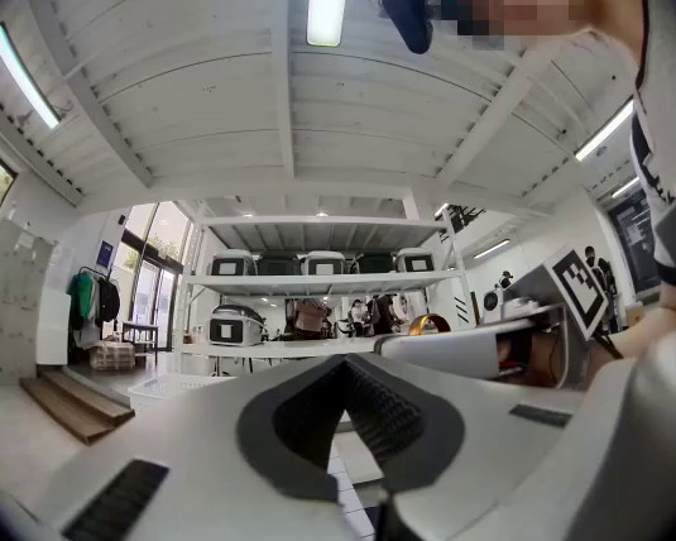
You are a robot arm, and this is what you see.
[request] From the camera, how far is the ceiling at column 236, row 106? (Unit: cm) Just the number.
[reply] 117.3
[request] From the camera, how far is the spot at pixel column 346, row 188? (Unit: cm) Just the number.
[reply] 204.5
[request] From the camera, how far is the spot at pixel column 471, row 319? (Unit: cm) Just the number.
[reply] 118.5
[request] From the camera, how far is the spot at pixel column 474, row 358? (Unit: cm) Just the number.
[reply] 10.4
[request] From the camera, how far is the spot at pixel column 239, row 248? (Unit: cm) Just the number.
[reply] 159.6
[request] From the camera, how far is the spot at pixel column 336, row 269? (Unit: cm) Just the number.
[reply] 130.0
